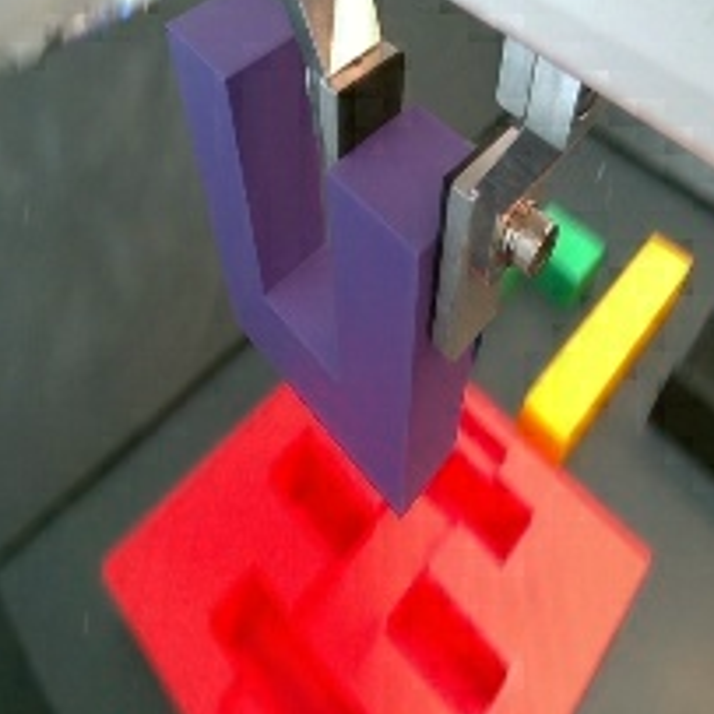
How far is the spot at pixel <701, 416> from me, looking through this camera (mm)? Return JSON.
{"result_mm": 388}
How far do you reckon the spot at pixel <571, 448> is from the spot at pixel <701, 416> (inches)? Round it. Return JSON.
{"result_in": 4}
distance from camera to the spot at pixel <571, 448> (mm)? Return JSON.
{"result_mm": 406}
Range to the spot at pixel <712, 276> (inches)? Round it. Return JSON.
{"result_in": 20}
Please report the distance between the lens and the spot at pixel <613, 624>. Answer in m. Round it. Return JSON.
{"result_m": 0.30}
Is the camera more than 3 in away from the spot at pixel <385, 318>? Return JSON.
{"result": true}
